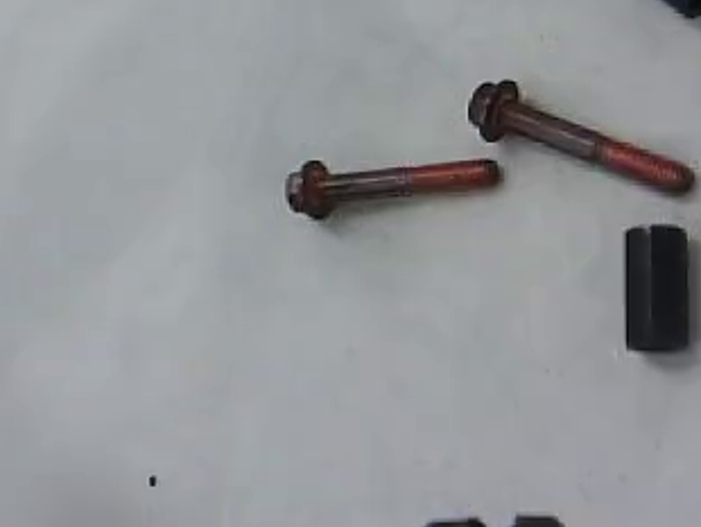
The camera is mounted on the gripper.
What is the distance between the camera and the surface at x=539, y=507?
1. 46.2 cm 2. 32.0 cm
2. 32.0 cm
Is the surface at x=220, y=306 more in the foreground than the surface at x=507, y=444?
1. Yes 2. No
2. No
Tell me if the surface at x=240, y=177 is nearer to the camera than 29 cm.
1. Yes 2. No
2. No
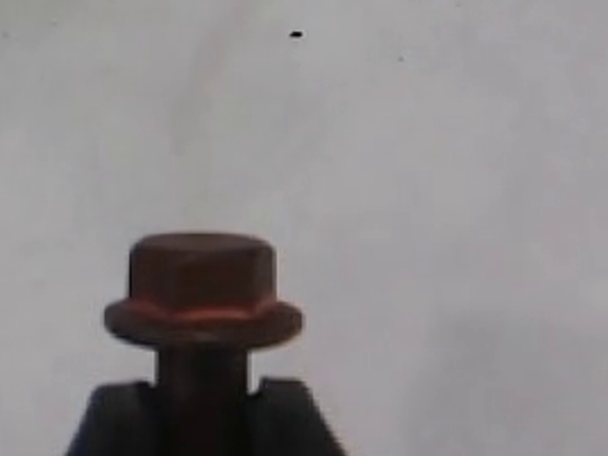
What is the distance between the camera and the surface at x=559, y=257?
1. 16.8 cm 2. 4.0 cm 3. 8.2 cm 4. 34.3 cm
4. 34.3 cm
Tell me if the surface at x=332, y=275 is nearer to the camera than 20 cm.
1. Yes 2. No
2. No
